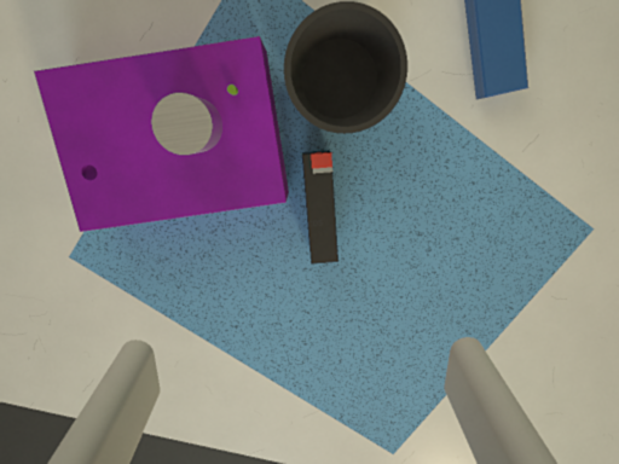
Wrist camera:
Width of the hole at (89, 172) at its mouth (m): 0.012 m
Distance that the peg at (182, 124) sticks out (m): 0.036 m
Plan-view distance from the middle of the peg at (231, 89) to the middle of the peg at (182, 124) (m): 0.038 m
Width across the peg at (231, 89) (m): 0.006 m
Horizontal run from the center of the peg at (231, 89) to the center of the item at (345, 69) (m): 0.082 m
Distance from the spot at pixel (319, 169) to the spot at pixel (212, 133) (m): 0.094 m
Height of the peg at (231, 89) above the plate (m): 0.011 m
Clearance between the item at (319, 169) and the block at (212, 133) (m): 0.015 m
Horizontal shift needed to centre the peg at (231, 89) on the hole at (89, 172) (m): 0.128 m
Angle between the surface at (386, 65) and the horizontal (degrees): 81 degrees
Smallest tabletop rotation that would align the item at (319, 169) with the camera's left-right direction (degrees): 86 degrees
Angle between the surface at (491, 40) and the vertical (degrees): 90 degrees
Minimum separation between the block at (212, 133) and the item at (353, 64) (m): 0.013 m
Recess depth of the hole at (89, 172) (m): 0.005 m
